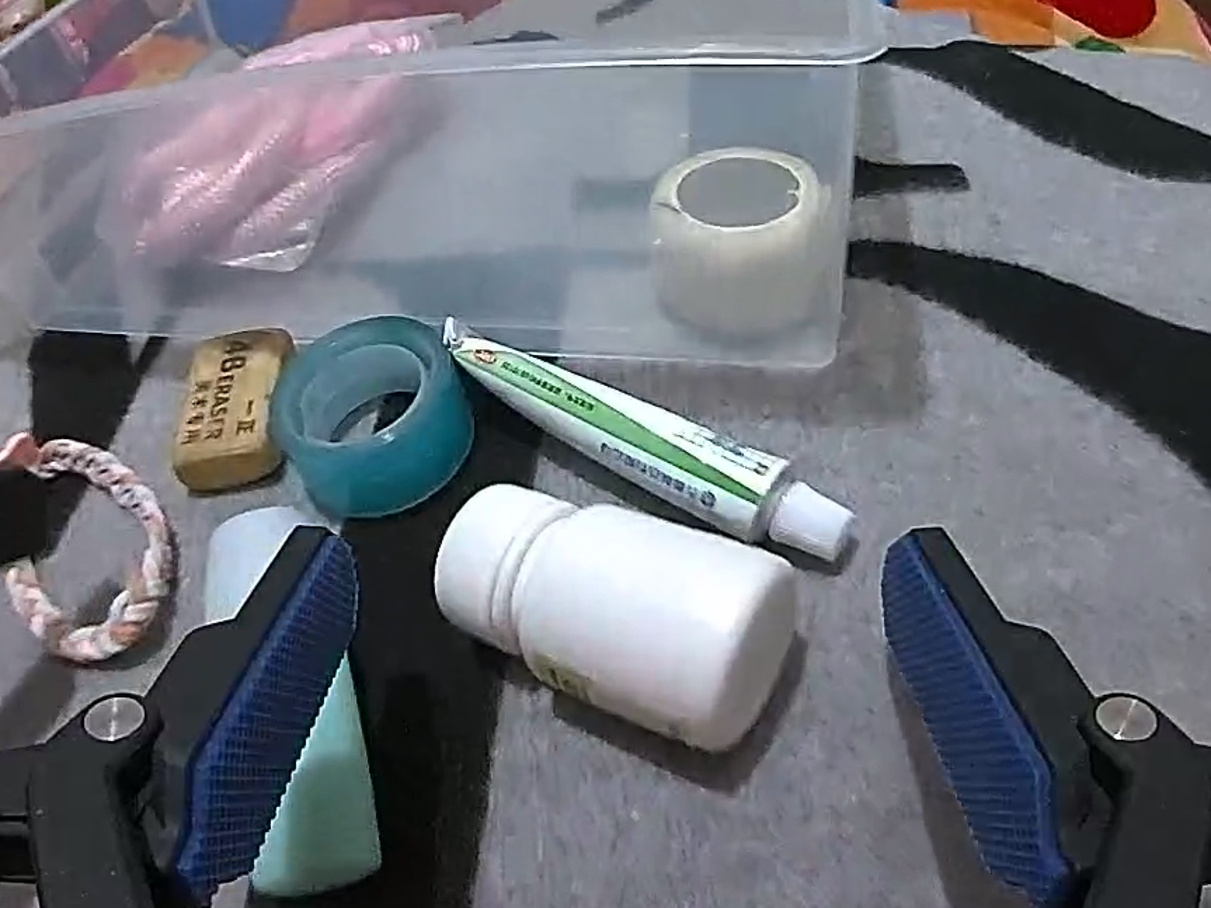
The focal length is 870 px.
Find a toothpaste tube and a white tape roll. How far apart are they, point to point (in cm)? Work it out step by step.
Toothpaste tube: at (644, 428), depth: about 14.7 cm
White tape roll: at (741, 235), depth: about 15.2 cm
Gap across the image: about 3.8 cm
Depth gap = 15.2 - 14.7 = 0.5 cm
Straight-line distance = sqrt(gap across the image^2 + depth gap^2) = sqrt(3.8^2 + 0.5^2) = 3.8 cm
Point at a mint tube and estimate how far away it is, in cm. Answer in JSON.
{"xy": [323, 813], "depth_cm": 10.5}
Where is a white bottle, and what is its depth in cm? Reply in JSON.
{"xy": [633, 618], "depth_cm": 10.7}
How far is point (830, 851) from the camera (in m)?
0.102
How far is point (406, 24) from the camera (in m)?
0.277
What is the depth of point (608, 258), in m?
0.161
